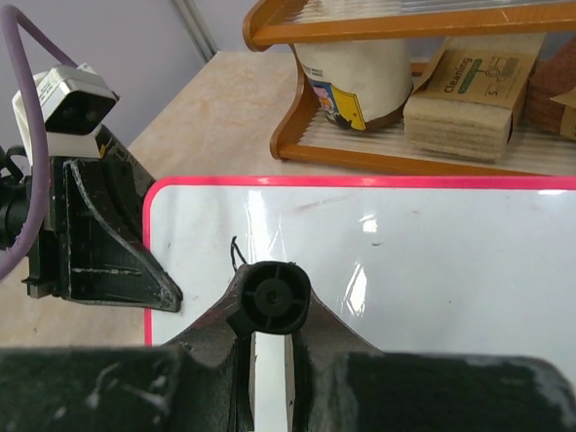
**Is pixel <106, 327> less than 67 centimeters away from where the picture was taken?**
Yes.

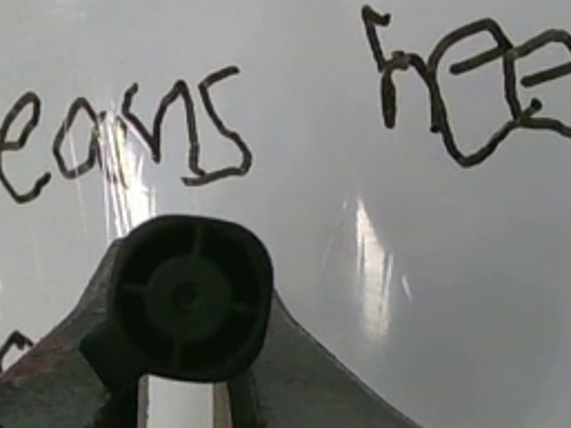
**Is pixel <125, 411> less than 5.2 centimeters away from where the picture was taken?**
No.

